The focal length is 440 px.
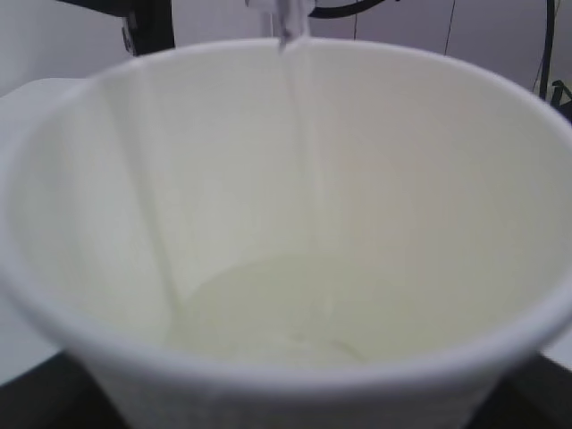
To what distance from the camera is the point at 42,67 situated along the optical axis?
2.006ft

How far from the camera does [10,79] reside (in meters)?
0.58
